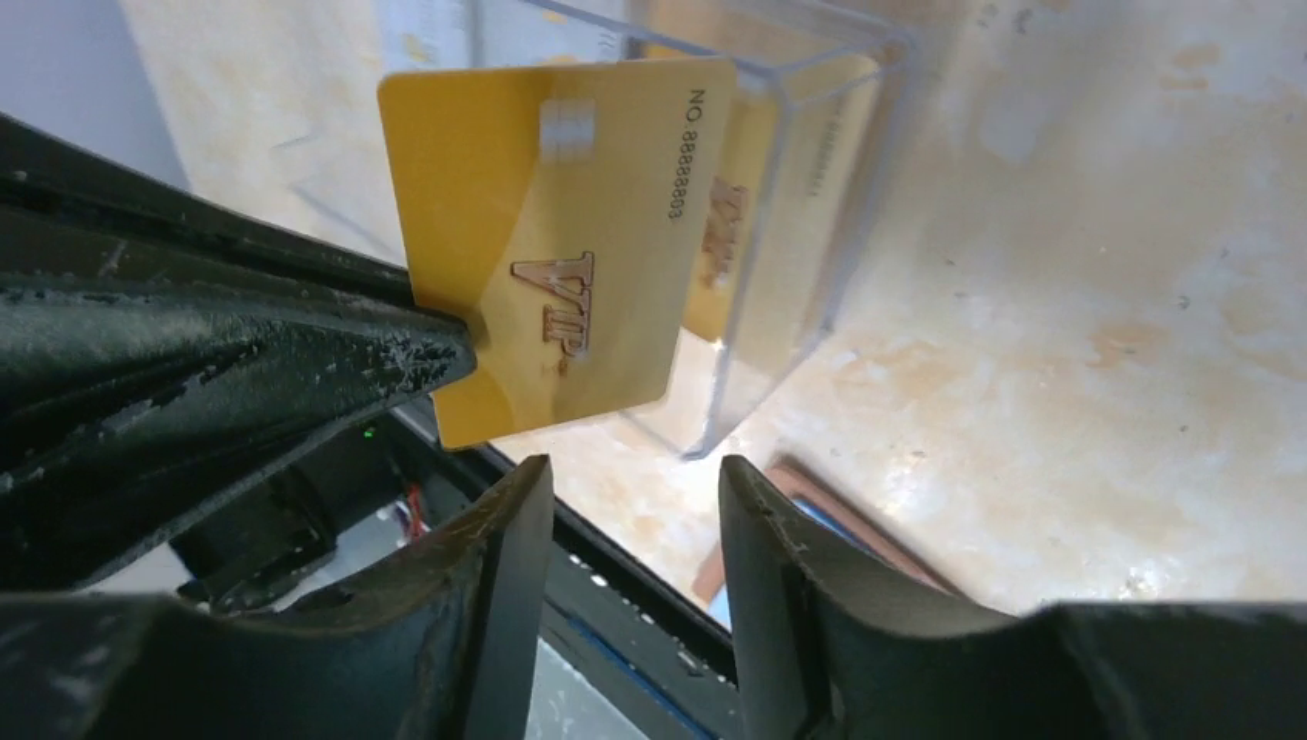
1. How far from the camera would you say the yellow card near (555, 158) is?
about 0.106 m
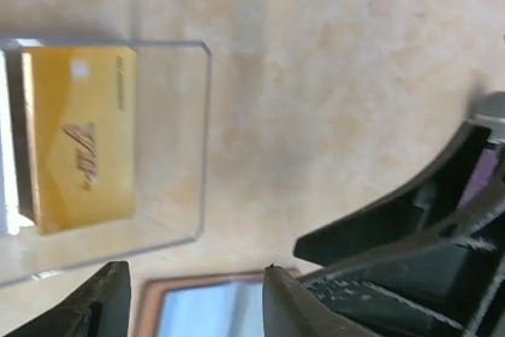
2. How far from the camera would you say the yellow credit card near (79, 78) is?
about 0.237 m
